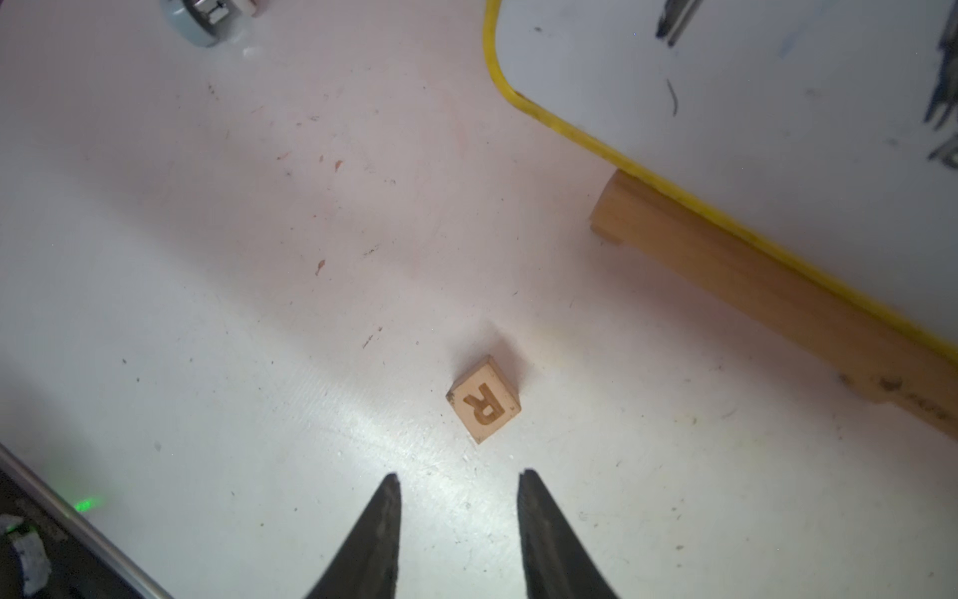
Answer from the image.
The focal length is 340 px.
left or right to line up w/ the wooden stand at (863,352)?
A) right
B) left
A) right

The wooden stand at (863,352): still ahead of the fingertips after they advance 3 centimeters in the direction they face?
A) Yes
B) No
A) Yes

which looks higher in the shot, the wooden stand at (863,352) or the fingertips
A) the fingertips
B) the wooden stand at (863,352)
B) the wooden stand at (863,352)

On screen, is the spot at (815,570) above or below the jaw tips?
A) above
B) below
B) below

